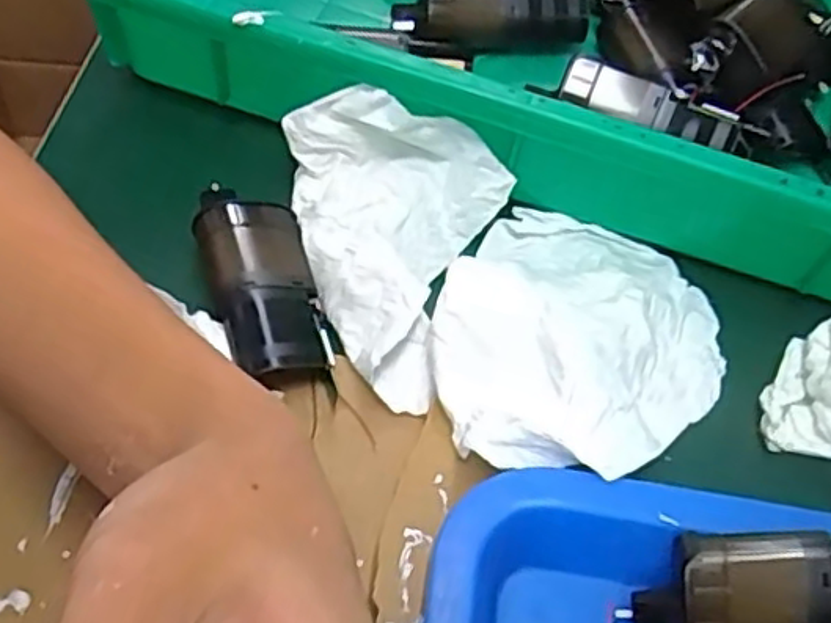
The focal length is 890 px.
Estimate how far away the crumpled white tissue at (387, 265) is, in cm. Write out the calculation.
Edge pixels: (395, 97), (395, 413)
True size ≈ 11.5 cm
Apparent size = 413 - 97 = 316 px
Distance = focal length * true size / apparent size = 890 * 11.5 / 316 = 32.4 cm
